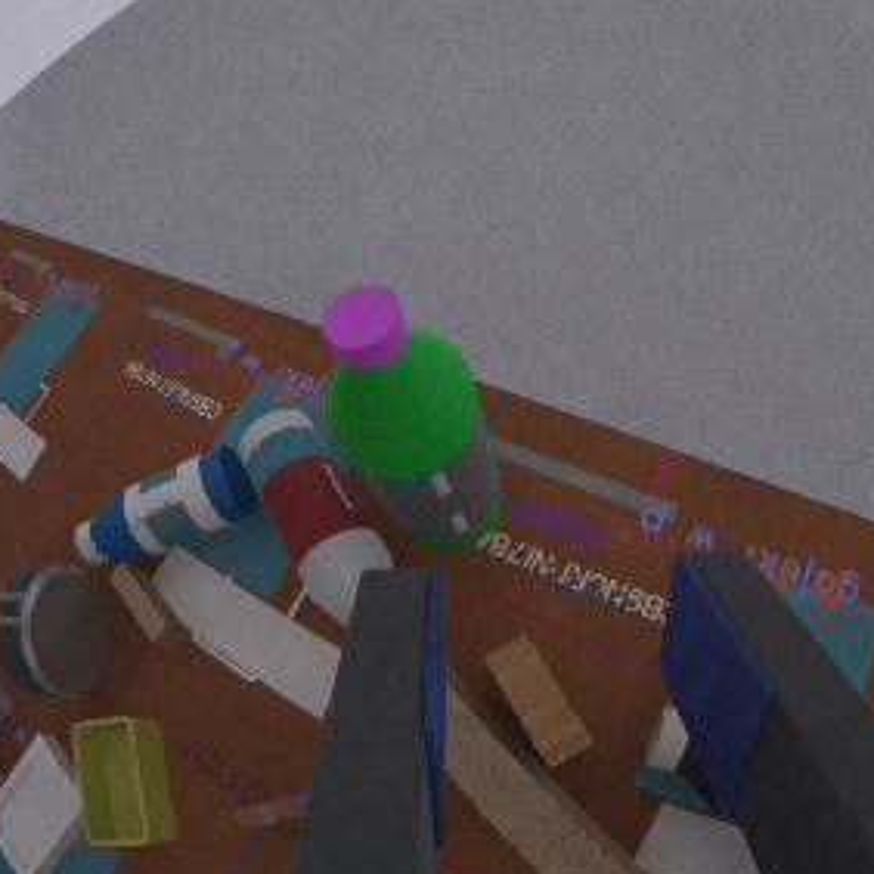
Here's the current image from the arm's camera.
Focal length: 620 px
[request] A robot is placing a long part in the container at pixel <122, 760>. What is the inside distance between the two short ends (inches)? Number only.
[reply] 2.8
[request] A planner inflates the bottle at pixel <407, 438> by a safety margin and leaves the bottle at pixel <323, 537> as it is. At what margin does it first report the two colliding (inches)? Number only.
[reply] 0.5
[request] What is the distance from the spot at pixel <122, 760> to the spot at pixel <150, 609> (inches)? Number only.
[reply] 4.1
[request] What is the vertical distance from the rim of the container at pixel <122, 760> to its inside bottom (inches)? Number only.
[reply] 1.0
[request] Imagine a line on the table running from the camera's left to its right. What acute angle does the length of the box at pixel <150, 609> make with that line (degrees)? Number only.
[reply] 43
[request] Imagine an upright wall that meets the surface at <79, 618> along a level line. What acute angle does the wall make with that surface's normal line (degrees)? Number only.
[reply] 90
